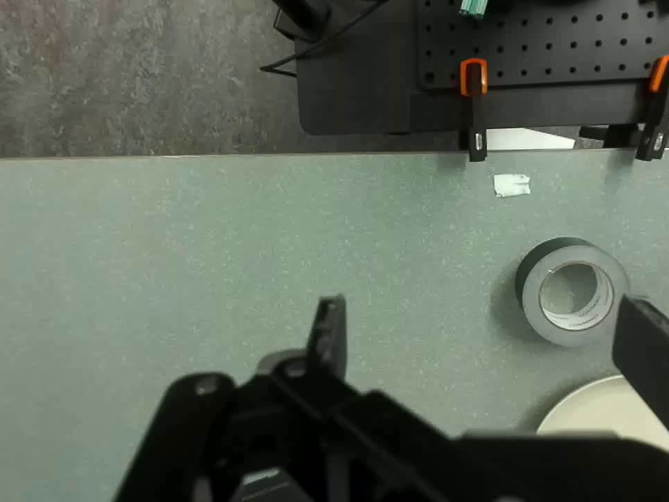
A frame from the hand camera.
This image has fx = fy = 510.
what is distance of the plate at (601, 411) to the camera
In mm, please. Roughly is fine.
618 mm

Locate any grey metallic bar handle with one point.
not in this picture

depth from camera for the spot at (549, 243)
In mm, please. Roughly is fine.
576 mm

